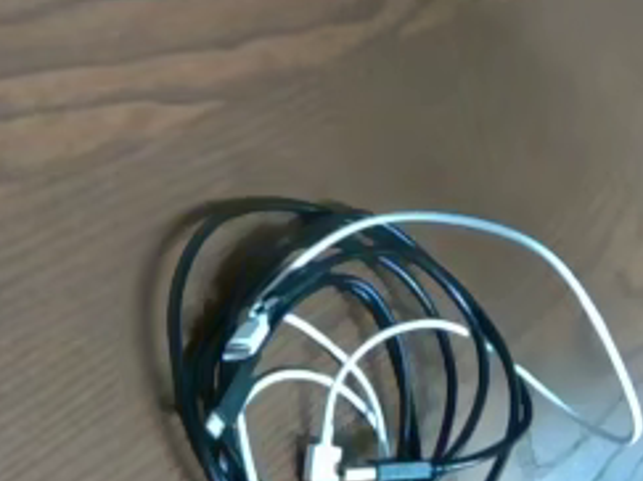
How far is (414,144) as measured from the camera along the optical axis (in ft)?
1.405

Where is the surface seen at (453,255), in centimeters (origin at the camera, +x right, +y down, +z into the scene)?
(6.4, 0.8, 42.2)

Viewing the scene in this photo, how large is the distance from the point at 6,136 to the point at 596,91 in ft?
1.427

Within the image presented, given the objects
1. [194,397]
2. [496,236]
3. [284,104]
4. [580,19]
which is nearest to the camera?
[194,397]

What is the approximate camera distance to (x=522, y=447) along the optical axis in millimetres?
412

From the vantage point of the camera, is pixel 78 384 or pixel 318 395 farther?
pixel 318 395

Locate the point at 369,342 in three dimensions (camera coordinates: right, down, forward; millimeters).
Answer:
(19, 41, 345)

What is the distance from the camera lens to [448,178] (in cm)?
43.9

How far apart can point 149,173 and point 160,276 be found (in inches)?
1.51

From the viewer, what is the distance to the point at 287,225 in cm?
34.9

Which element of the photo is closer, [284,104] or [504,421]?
[284,104]

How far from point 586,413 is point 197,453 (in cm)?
25.9

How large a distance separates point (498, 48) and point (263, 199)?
0.780ft

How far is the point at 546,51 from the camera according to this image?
562 millimetres

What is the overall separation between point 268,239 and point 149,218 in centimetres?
5.5

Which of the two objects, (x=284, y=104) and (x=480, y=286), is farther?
(x=480, y=286)

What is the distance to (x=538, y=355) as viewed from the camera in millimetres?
447

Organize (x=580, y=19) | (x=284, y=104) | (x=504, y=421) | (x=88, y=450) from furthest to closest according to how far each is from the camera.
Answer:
(x=580, y=19) → (x=504, y=421) → (x=284, y=104) → (x=88, y=450)

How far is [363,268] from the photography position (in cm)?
37.2

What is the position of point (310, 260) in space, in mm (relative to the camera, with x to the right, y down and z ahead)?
(-4, 8, 322)

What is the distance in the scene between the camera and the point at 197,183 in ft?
1.062

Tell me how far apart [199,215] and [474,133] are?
0.202 m

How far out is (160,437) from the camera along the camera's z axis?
0.908 ft
